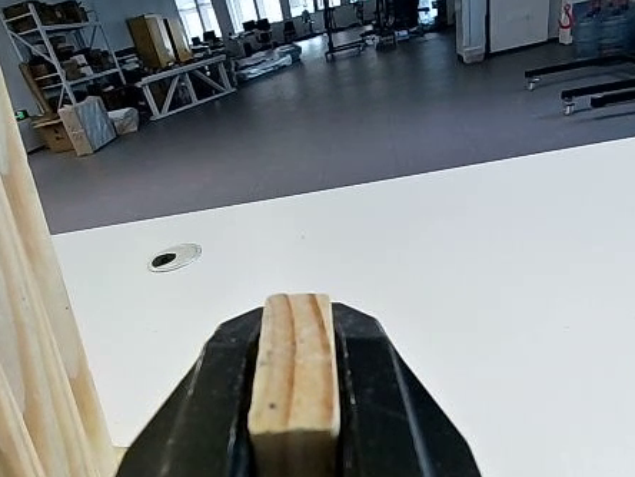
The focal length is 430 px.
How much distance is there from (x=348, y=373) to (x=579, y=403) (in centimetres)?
20.9

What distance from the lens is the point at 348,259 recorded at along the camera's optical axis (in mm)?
387

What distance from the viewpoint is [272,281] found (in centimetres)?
37.8

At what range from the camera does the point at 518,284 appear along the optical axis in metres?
0.314

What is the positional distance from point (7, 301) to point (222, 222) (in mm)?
413

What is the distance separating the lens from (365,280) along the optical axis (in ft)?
1.162

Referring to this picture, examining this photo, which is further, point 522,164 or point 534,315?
point 522,164

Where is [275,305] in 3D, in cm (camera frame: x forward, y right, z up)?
(8.2, -0.8, -1.3)

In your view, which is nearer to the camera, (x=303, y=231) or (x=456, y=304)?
(x=456, y=304)

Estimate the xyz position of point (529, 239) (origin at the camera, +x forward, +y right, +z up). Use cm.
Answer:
(36.3, 16.9, -0.3)

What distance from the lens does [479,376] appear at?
0.245m

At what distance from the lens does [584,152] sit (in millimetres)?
488

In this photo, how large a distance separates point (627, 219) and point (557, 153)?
0.154 m

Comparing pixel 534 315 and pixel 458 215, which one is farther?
pixel 458 215

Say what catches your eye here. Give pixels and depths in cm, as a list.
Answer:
- crossbar (295, 403): 6.1 cm

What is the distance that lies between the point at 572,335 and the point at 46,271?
0.273 metres

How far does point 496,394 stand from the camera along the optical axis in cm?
23.2

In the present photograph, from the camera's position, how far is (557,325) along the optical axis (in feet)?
0.890
